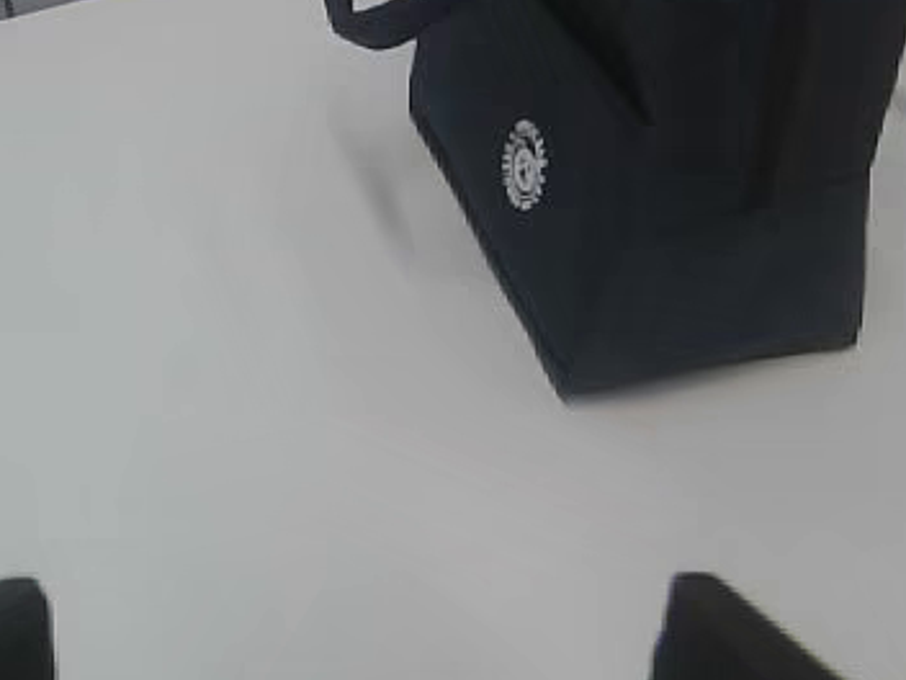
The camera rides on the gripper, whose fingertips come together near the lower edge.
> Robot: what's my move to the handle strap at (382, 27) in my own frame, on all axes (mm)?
14 to the right; 15 up; 335 forward
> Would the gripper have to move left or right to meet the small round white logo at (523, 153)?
right
